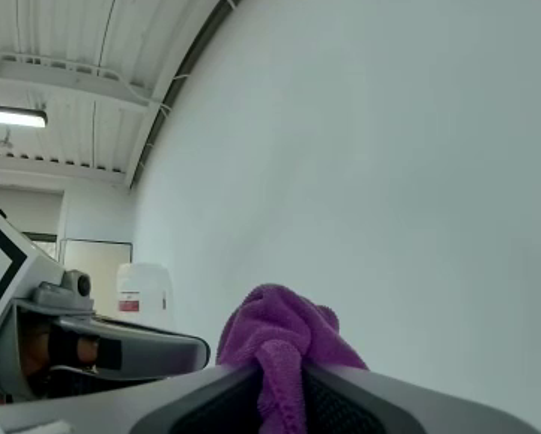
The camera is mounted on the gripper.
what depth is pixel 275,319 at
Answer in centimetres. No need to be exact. 11cm
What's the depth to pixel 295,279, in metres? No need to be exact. 0.42m
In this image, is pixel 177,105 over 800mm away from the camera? yes
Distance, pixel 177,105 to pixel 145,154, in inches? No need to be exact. 58in
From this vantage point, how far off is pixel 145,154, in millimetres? 2929mm
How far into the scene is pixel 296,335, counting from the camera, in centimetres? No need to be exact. 10cm
